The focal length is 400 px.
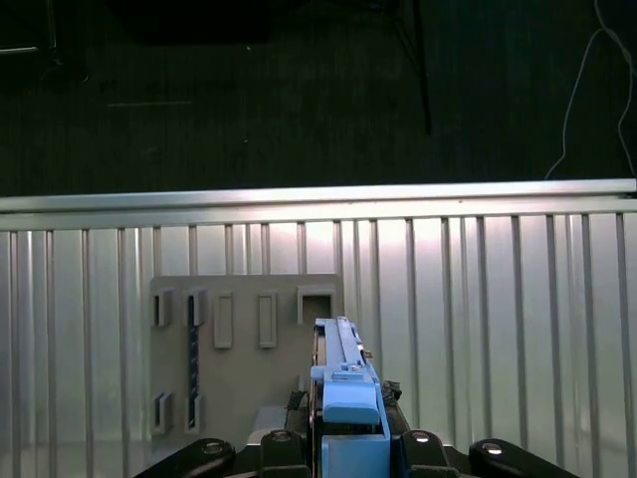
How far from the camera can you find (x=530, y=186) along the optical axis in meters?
0.44

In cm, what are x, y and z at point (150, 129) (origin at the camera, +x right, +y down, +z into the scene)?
(-53.1, -36.6, 125.2)

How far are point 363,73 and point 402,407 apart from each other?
110.4cm

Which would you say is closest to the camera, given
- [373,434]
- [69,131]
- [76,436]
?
[373,434]

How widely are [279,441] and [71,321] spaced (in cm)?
40.8

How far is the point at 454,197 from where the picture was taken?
43.6 cm

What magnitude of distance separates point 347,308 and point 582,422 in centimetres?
29.3

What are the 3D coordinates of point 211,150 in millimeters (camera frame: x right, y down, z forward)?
(-336, -298, 1253)

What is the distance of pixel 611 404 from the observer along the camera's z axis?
435 millimetres

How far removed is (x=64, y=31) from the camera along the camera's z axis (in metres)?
1.25

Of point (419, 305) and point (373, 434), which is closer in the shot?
point (373, 434)

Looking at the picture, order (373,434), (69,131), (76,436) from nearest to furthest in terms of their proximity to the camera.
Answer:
(373,434) → (76,436) → (69,131)

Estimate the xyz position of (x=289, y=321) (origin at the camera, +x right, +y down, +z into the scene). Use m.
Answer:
(-0.030, 0.082, 0.422)

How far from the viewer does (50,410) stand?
42.4 cm

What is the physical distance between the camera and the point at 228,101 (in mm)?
1254

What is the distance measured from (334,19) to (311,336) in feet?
3.87

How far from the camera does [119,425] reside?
425 mm

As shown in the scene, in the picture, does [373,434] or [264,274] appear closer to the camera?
[373,434]

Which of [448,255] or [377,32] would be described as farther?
[377,32]

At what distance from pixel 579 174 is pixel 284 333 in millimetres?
1283

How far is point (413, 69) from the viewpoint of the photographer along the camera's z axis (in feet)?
4.14

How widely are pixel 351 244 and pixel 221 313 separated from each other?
0.516 feet

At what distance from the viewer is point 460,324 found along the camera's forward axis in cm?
43.5
